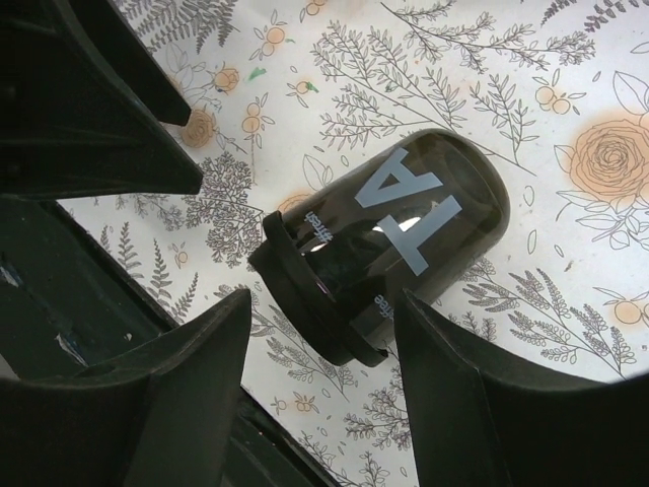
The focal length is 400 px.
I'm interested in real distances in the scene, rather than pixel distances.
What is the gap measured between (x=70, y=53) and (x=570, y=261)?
237 millimetres

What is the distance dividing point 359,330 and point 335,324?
0.034ft

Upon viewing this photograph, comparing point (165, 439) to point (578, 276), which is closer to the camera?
point (165, 439)

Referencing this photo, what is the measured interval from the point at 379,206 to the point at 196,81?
19.5 centimetres

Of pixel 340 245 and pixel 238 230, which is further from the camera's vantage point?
pixel 238 230

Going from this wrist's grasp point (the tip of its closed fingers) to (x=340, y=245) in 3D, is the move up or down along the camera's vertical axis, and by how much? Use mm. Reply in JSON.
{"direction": "up", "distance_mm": 20}

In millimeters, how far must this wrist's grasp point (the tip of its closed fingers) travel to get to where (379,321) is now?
28

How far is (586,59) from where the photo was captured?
8.16 inches

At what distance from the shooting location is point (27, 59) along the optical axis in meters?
0.132

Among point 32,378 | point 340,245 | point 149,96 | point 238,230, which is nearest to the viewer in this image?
point 340,245

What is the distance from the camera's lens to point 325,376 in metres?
0.242

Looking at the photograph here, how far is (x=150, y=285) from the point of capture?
284 millimetres

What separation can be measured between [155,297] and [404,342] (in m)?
0.210

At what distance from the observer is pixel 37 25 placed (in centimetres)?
12.6

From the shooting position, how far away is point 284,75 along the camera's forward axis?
26.0 centimetres

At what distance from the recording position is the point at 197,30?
0.929ft

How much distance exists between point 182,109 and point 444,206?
170 millimetres

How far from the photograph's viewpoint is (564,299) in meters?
0.205

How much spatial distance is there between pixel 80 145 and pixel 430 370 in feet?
0.500

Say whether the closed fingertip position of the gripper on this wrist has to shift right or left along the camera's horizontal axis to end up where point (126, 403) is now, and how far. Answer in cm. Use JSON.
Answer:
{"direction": "left", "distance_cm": 2.8}

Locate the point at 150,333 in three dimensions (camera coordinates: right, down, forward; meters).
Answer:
(-0.125, 0.061, 0.283)

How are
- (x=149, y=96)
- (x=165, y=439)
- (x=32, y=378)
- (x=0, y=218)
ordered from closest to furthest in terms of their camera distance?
(x=165, y=439)
(x=149, y=96)
(x=32, y=378)
(x=0, y=218)

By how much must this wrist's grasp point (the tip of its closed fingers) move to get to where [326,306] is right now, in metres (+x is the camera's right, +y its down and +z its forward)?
(0.002, 0.003, 0.003)

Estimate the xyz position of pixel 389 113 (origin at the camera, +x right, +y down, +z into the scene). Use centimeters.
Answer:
(3.9, -8.1, 23.8)

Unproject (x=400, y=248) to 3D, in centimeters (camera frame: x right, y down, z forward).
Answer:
(3.0, 0.0, 15.7)

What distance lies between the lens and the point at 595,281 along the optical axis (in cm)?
20.1

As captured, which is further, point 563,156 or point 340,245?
point 563,156
